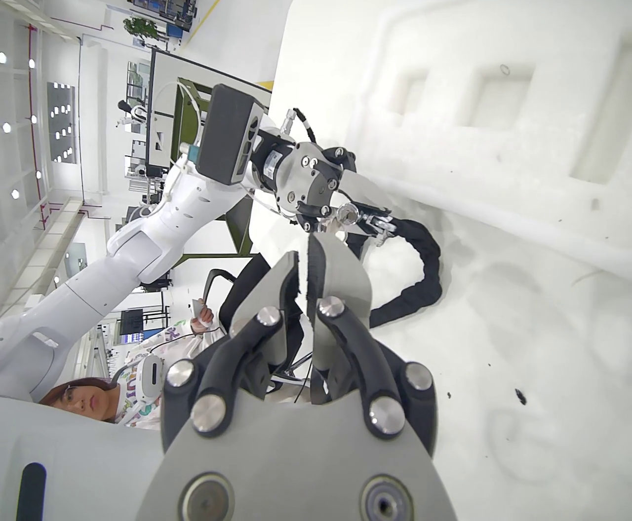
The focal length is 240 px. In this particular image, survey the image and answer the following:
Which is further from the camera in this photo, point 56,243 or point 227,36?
point 56,243

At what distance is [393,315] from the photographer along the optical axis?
299mm

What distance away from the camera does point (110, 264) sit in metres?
0.407

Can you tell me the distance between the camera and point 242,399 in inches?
2.43

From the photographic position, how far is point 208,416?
2.18 inches

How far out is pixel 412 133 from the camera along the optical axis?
0.246m

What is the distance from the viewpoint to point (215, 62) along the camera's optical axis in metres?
3.259

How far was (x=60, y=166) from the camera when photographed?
501.7 centimetres

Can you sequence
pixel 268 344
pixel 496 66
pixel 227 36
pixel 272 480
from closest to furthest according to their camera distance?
pixel 272 480
pixel 268 344
pixel 496 66
pixel 227 36

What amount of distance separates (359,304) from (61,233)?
23.388 feet

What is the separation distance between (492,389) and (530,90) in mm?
269

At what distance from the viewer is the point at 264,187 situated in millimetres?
293

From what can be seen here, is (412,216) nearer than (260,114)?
No

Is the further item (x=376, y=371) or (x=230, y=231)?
(x=230, y=231)

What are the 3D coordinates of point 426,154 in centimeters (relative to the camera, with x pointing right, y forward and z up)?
(12.2, 23.4, 10.0)

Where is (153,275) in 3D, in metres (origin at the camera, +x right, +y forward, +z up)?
(-0.289, 0.439, -0.044)

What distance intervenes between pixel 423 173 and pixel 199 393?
25.8 cm

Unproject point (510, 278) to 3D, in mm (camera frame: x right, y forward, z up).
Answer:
(188, 206, -24)

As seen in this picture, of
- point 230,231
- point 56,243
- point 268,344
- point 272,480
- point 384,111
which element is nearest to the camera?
point 272,480

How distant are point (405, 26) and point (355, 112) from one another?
0.337 feet

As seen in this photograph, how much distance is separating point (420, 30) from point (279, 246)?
0.455 m

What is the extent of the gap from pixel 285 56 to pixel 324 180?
46.2 cm

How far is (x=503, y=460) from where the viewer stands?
20.9cm
